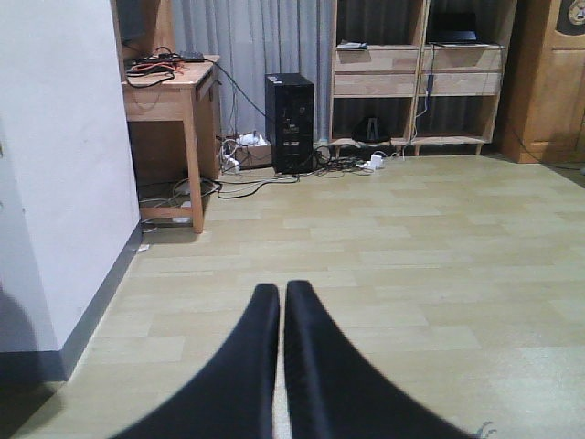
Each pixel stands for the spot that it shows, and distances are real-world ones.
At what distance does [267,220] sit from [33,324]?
1.29m

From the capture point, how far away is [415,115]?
2.86 m

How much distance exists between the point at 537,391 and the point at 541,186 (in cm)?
147.7

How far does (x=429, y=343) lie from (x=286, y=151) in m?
1.73

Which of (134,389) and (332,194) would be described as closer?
(134,389)

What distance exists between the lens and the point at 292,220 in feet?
7.75

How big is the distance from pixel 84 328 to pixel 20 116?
2.309ft

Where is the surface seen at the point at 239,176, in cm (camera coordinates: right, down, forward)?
(-27.8, -16.4, 300.2)

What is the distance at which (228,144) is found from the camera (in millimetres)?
3170

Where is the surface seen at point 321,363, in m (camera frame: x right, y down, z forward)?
(0.007, 0.029, 0.082)

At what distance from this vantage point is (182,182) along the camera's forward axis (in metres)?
2.83

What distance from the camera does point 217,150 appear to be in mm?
2941

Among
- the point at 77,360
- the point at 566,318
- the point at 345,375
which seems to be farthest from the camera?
the point at 566,318

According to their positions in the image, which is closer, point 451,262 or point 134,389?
point 134,389

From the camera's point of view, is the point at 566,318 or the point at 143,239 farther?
the point at 143,239

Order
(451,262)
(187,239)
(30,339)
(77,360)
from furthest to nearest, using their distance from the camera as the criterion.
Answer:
(187,239) > (451,262) > (77,360) > (30,339)

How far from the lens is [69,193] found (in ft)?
4.55

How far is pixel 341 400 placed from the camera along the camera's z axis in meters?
0.07

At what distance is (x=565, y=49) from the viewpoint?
8.096 feet

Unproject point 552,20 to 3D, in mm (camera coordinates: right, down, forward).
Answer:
(1432, -960, 2410)

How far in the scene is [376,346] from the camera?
4.836 feet

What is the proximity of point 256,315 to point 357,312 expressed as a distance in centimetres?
160.6

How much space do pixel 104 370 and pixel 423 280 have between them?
1210mm
